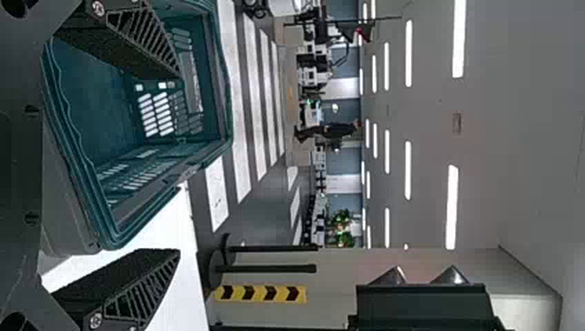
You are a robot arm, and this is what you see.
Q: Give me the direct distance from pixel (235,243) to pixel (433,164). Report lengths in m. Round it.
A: Just about 3.4 m.
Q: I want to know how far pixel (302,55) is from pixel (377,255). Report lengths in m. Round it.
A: Approximately 7.1 m.
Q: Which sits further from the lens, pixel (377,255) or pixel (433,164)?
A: It's pixel (433,164).
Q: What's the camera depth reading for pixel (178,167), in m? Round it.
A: Its depth is about 0.3 m.
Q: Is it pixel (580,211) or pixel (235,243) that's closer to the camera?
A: Going with pixel (580,211).
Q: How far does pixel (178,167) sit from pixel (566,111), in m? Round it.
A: I'd say 2.8 m.
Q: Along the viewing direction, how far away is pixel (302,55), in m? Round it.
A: Roughly 8.8 m.
